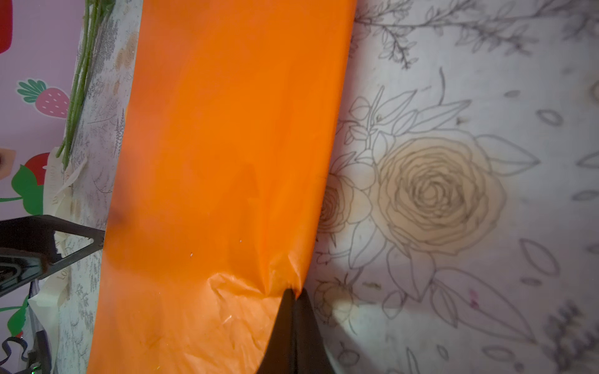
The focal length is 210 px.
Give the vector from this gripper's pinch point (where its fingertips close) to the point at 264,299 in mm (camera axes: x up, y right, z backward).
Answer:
(-5, -15, -11)

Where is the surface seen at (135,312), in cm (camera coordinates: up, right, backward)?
(-10.4, -13.7, -17.9)

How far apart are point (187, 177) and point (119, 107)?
0.725 feet

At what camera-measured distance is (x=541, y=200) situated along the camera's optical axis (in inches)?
2.32

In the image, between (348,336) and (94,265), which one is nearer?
(348,336)

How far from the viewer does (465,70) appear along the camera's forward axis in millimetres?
72

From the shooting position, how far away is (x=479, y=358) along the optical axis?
63mm

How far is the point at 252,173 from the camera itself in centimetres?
11.2

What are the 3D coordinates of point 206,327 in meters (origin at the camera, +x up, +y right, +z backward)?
(-0.080, -0.053, -0.124)

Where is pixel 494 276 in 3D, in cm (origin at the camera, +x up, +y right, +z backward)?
(-2.6, 6.0, -6.3)

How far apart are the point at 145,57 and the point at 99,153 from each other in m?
0.182

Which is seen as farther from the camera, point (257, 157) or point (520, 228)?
point (257, 157)

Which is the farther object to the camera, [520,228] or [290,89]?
[290,89]

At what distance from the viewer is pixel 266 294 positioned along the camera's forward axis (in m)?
0.104

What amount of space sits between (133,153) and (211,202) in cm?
15.0

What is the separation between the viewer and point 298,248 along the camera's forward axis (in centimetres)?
9.5

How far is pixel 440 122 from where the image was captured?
74 millimetres

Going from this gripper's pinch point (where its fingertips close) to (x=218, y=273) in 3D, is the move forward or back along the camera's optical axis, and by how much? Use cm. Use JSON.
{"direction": "forward", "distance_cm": 2.7}

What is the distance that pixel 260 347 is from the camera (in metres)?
0.105

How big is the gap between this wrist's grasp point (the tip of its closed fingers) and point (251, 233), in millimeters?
37

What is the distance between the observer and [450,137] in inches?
2.84

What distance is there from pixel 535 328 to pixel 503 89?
0.214ft

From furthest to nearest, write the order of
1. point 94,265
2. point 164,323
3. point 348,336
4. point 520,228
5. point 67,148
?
1. point 67,148
2. point 94,265
3. point 164,323
4. point 348,336
5. point 520,228

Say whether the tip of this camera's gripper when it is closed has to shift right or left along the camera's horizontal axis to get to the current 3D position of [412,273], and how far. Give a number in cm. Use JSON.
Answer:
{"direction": "right", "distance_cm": 4.3}

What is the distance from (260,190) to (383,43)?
83mm

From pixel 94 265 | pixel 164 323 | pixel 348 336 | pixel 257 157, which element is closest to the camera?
pixel 348 336

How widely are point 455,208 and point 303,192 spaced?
57 mm
